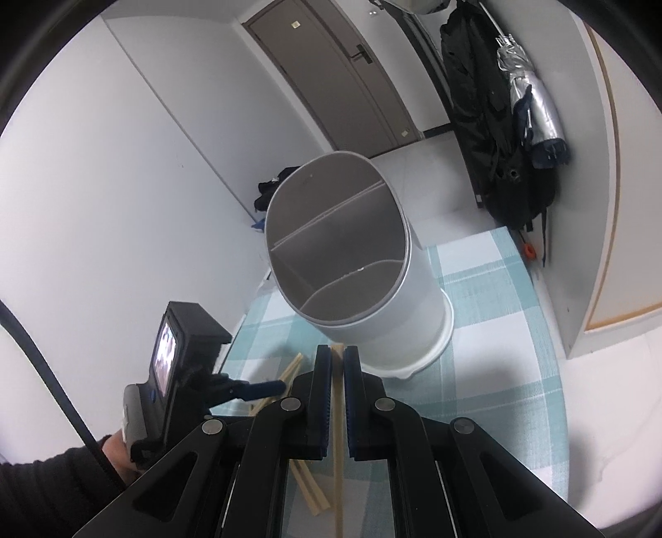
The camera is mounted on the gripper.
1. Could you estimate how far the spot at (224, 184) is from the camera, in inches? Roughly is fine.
~48 inches
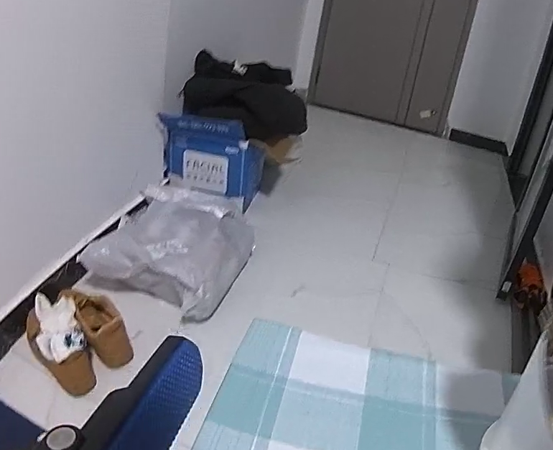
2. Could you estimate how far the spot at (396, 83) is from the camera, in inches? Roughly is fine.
~96 inches
